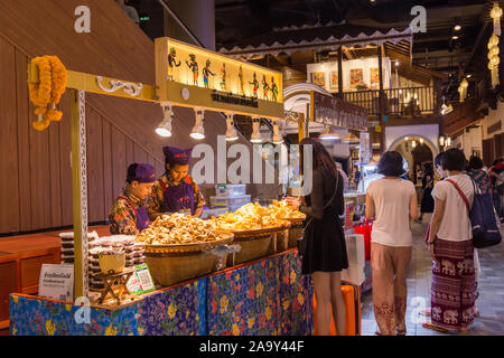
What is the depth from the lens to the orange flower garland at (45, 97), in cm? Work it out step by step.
Edges: (45, 54), (45, 129)
True span across the view ≈ 38.1 cm
Apparent span = 129 - 54 = 75 px
Focal length ≈ 440 px
Depth = focal length × true span / apparent span = 440 × 38.1 / 75 = 223.5 cm
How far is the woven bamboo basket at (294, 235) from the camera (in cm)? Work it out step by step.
Edges: (295, 218), (294, 247)
True span across the view ≈ 29.2 cm
Apparent span = √((295 - 294)² + (247 - 218)²) = 29 px
Depth = focal length × true span / apparent span = 440 × 29.2 / 29 = 443.0 cm
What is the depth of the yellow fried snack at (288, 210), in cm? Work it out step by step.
Edges: (274, 200), (302, 218)
True span across the view ≈ 33.9 cm
Apparent span = √((302 - 274)² + (218 - 200)²) = 33 px
Depth = focal length × true span / apparent span = 440 × 33.9 / 33 = 452.0 cm
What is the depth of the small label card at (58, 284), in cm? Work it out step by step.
Edges: (56, 264), (56, 300)
True span across the view ≈ 21.3 cm
Apparent span = 300 - 264 = 36 px
Depth = focal length × true span / apparent span = 440 × 21.3 / 36 = 260.3 cm
